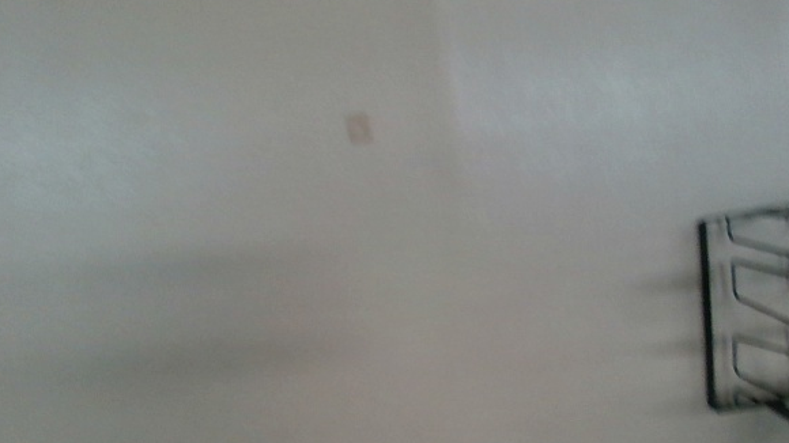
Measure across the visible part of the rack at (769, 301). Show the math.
Physical span ≈ 23.3 cm
Edge pixels: (769, 207), (769, 408)
Span in pixels = 408 - 207 = 201 px
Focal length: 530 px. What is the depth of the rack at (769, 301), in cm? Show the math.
Distance = focal length × physical span / span in pixels = 530 × 23.3 / 201 = 61.4 cm
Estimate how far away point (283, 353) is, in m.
0.573
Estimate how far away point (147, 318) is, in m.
0.564
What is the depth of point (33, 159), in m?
0.529
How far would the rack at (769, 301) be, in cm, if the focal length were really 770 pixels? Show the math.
Distance = focal length × physical span / span in pixels = 770 × 23.3 / 201 = 89.3 cm
